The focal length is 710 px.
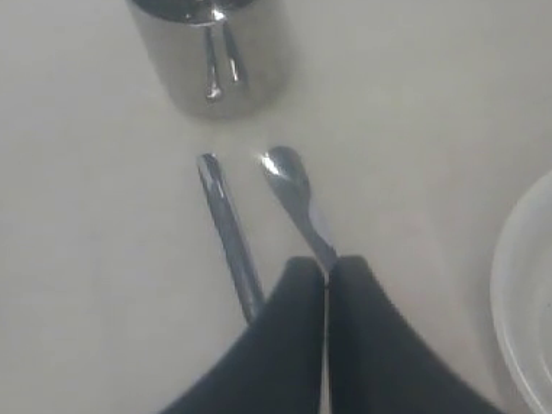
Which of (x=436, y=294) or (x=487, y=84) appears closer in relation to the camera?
(x=436, y=294)

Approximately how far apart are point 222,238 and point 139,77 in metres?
0.103

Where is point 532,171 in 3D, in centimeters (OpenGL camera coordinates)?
(12.1, 1.6, -33.0)

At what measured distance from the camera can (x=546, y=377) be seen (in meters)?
0.282

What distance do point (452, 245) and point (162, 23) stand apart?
0.158 m

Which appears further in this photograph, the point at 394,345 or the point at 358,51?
the point at 358,51

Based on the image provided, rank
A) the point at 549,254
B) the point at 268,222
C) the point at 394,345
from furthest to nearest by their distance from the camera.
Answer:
the point at 268,222 > the point at 549,254 > the point at 394,345

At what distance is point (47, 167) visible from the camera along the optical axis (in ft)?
1.161

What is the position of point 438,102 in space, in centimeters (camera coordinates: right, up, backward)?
(8.1, 5.2, -35.0)

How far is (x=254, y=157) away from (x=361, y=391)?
0.273 m

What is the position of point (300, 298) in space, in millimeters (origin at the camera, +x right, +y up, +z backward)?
(3, -13, -101)

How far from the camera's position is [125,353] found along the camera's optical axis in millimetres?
313

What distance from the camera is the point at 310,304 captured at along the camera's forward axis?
3.90 inches

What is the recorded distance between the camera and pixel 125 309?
32.1 cm

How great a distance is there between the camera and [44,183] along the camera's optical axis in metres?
0.350

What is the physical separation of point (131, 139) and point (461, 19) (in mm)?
184

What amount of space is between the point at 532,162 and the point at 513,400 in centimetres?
10.9

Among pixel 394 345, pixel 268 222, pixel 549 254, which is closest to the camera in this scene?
pixel 394 345

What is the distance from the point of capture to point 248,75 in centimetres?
32.5

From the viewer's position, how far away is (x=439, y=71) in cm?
35.8

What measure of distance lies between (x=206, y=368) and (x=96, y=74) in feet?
0.539

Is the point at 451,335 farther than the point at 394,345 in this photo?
Yes

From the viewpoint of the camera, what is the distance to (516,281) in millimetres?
270
